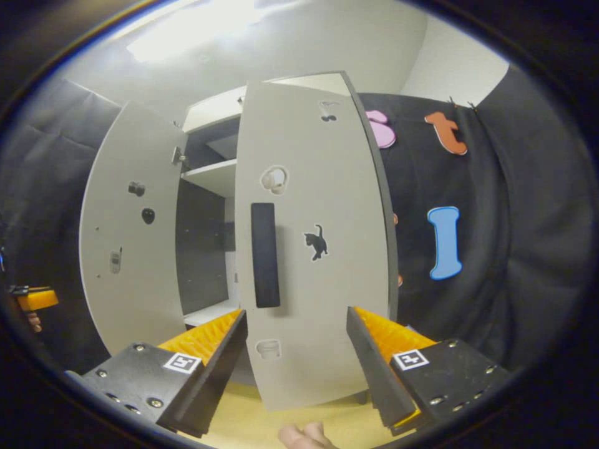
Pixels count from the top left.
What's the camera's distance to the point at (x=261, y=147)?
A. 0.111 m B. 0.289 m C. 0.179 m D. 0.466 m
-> B
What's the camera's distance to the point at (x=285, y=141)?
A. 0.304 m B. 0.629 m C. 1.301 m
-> A
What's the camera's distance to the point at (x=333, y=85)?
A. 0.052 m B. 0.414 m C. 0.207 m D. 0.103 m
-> B
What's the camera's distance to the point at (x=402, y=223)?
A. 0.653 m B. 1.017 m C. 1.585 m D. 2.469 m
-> A
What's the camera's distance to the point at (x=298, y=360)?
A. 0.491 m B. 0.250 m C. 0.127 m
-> B
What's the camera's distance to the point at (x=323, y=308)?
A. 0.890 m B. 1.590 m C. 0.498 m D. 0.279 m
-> D
